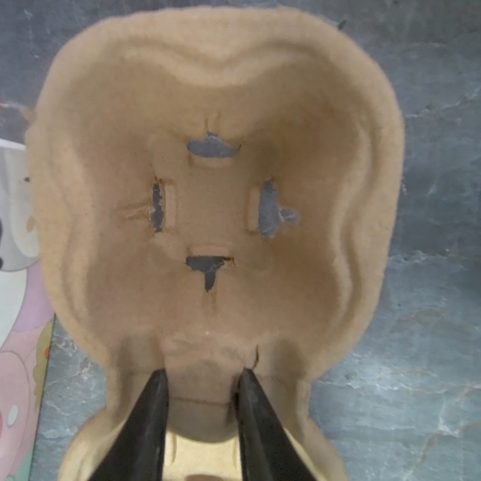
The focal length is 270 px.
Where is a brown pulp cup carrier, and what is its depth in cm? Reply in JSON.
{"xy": [216, 124], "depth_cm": 9.6}
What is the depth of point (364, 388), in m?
0.131
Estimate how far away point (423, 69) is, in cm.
11.1
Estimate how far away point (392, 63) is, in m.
0.111
